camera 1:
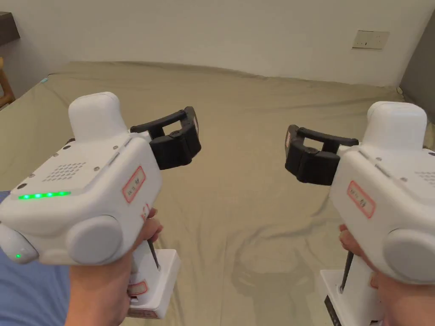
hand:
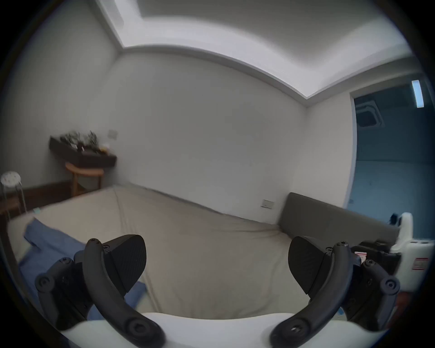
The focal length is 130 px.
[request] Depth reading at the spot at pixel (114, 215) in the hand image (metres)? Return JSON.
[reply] {"answer_m": 0.60}
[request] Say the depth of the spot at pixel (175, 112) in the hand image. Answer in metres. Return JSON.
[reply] {"answer_m": 1.35}
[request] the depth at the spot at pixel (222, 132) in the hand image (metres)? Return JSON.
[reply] {"answer_m": 1.44}
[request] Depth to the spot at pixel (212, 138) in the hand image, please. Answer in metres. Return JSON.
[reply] {"answer_m": 1.44}
